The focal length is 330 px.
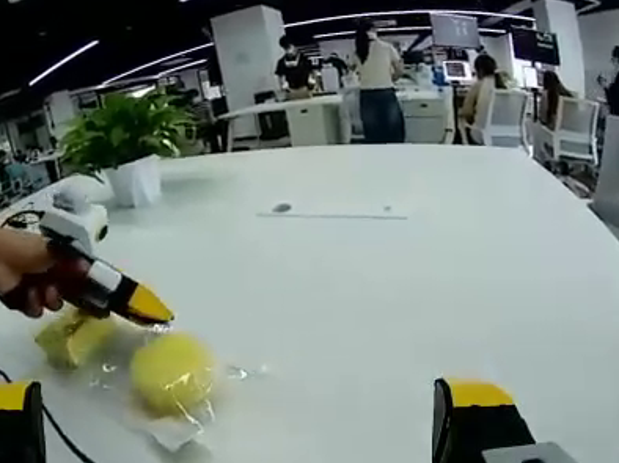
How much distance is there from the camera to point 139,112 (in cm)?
73.1

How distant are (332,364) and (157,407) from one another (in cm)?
17.1

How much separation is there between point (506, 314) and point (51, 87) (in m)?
7.007

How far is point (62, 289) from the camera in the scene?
0.280m

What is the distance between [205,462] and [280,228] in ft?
1.412

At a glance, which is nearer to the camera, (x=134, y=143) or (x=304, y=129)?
(x=134, y=143)

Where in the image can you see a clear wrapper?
(205, 396)

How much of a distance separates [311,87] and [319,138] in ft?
4.340

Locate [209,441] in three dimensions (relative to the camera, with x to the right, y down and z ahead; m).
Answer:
(-0.075, 0.178, 0.228)

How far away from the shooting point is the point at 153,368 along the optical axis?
258mm

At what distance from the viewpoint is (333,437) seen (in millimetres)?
231

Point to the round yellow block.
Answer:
[172,372]

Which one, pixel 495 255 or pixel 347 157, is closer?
pixel 495 255

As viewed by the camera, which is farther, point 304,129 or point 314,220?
point 304,129

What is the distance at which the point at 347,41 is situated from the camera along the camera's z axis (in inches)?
234.50

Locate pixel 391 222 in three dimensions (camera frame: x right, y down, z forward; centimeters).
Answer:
(14.5, -1.7, 56.8)

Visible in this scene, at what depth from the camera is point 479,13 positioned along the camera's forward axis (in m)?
4.849

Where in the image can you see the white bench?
[409, 294]

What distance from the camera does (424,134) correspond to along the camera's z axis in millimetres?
2948

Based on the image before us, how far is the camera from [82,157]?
71.5 cm
